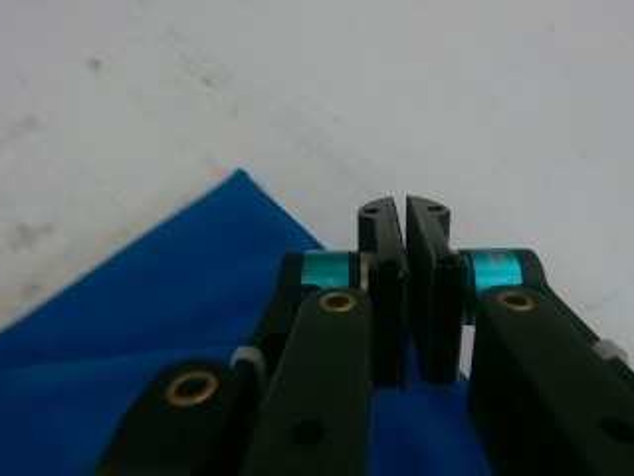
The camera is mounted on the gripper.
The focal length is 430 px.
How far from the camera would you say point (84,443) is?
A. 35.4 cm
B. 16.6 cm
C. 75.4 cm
B
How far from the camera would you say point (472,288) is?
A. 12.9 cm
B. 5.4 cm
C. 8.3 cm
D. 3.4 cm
C
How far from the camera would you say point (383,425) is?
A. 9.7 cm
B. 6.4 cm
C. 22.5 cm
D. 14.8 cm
D
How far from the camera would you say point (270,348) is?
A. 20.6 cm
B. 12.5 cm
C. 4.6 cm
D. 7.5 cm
D
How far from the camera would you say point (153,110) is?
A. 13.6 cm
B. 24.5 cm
B
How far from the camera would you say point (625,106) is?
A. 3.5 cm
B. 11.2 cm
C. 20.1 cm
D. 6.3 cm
C
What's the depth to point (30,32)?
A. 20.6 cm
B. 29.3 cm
B
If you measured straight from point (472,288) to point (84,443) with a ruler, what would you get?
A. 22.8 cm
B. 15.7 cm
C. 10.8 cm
B
